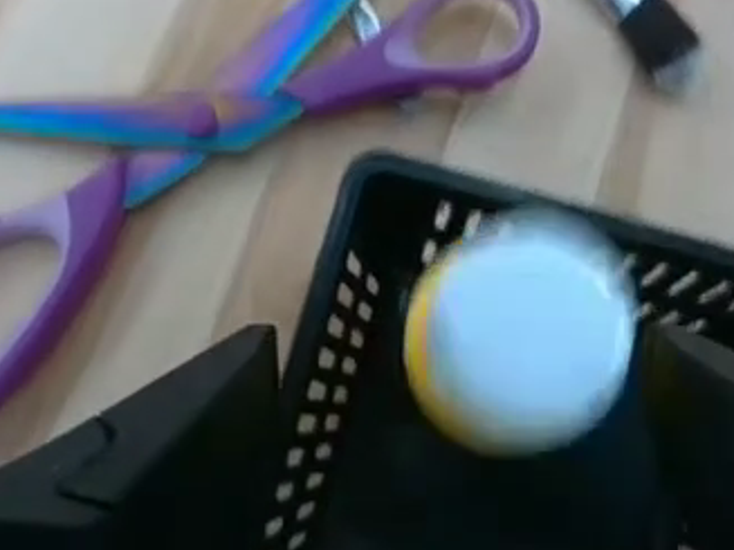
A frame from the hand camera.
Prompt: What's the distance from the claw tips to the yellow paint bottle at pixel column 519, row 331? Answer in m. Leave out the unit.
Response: 0.019

